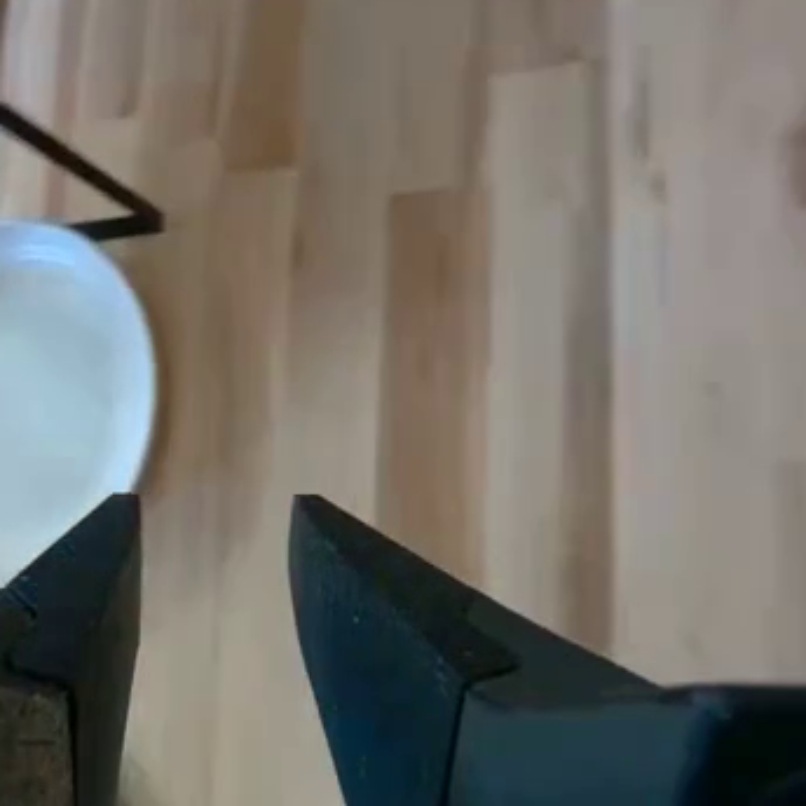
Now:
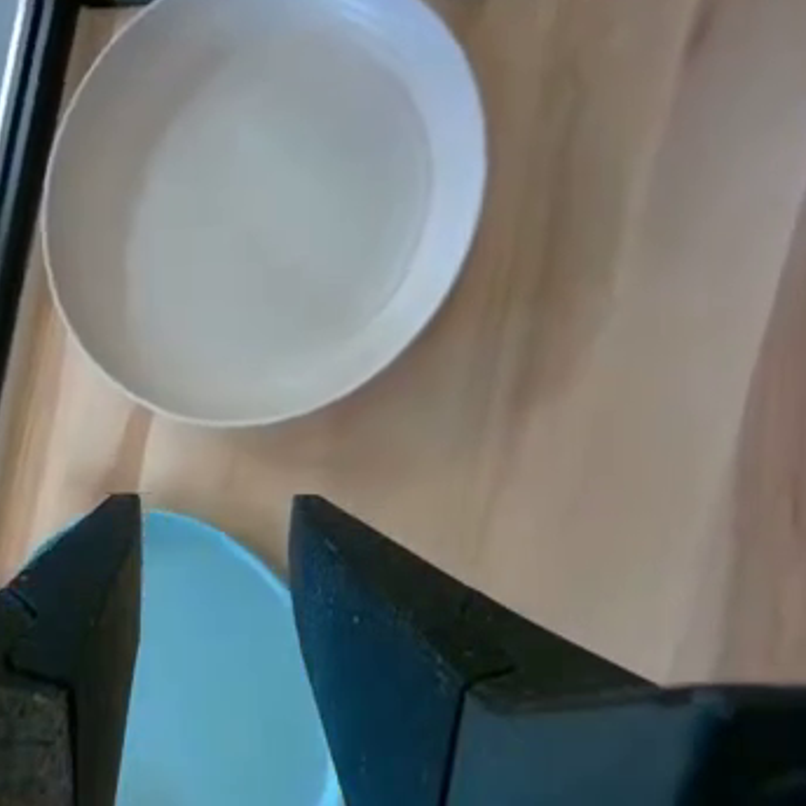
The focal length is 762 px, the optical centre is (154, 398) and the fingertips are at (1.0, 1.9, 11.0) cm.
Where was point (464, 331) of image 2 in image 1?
[175, 494]
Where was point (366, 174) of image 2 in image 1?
[89, 376]
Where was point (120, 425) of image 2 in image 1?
out of view
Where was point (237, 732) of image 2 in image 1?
out of view
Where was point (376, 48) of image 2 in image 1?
[79, 281]
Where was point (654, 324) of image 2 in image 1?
[302, 472]
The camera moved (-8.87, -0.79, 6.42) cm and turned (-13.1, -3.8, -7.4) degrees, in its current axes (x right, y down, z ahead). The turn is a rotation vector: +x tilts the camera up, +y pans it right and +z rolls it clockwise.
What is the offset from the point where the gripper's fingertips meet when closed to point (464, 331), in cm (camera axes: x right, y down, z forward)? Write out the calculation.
Match in image 1: (175, 494)
Lens distortion: small
Without the rotation = (175, 494) rotated by (13.1, 3.8, 7.4) degrees = (224, 325)
Disparity in x = 224 − 464 = -240 px
Pixels from centre = 224 − 154 = 70 px
Depth = (focal length × move right − pixels from centre × move ahead) ÷ disparity = (762 × (-8.87) − 70 × 6.42) ÷ (-240) = (-6758.94 − 449.4) ÷ (-240) = -7208.34 ÷ (-240) = 30.0 cm
Right of the camera = (x − centre x) × depth ÷ focal length = (464 − 154) × 30.0 ÷ 762 = 12.2 cm
Down from the camera = (y − centre y) × depth ÷ focal length = (331 − 398) × 30.0 ÷ 762 = -2.6 cm
From the fingertips = (right, down, depth) − fingertips = (12.2, -2.6, 30.0) − (1.0, 1.9, 11.0) = (11.2, -4.5, 19.0) cm
Between the fingers? no
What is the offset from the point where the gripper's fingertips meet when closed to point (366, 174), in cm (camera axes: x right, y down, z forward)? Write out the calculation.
Match in image 1: (89, 376)
Lens distortion: small
Without the rotation = (89, 376) rotated by (13.1, 3.8, 7.4) degrees = (153, 193)
Disparity in x = 153 − 366 = -213 px
Pixels from centre = 153 − 154 = -1 px
Depth = (focal length × move right − pixels from centre × move ahead) ÷ disparity = (762 × (-8.87) − (-1) × 6.42) ÷ (-213) = (-6758.94 − (-6.42)) ÷ (-213) = -6752.52 ÷ (-213) = 31.7 cm
Right of the camera = (x − centre x) × depth ÷ focal length = (366 − 154) × 31.7 ÷ 762 = 8.8 cm
Down from the camera = (y − centre y) × depth ÷ focal length = (174 − 398) × 31.7 ÷ 762 = -9.3 cm
From the fingertips = (right, down, depth) − fingertips = (8.8, -9.3, 31.7) − (1.0, 1.9, 11.0) = (7.8, -11.2, 20.7) cm
Between the fingers? no
